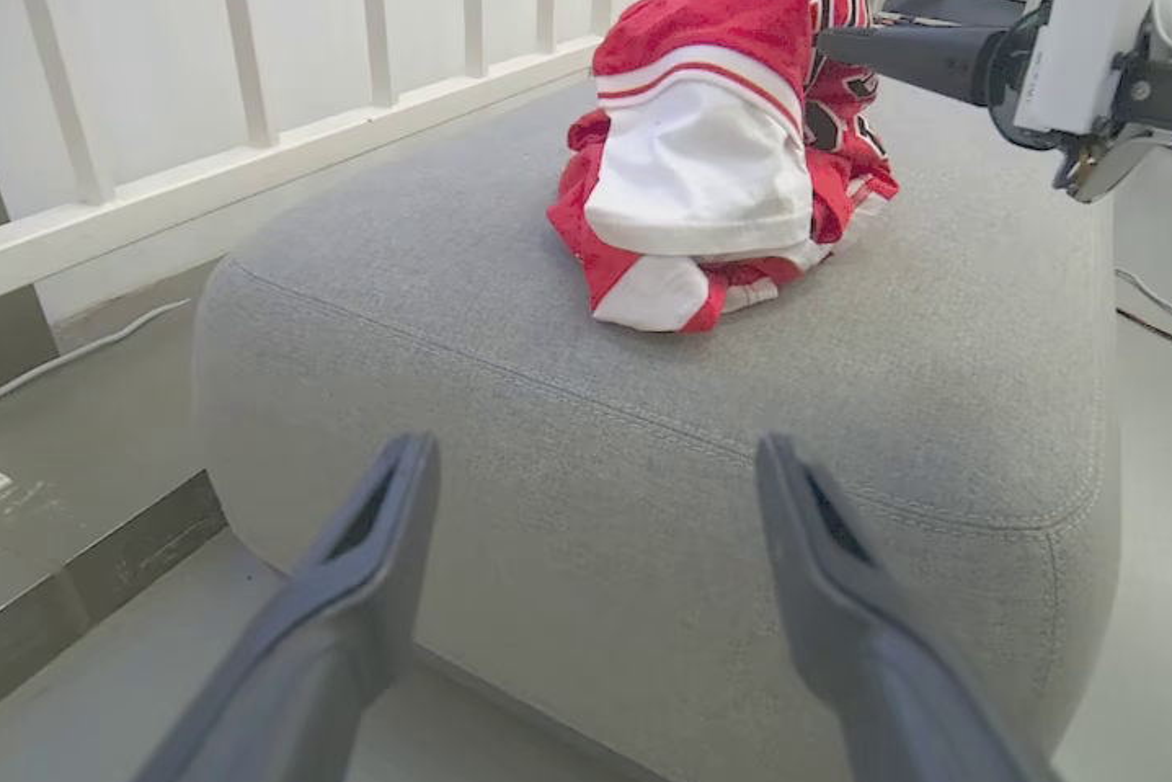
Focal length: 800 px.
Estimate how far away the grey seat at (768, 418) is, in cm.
43.0
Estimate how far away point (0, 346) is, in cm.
78.8
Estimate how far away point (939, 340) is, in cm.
39.1
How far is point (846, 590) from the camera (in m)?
0.080
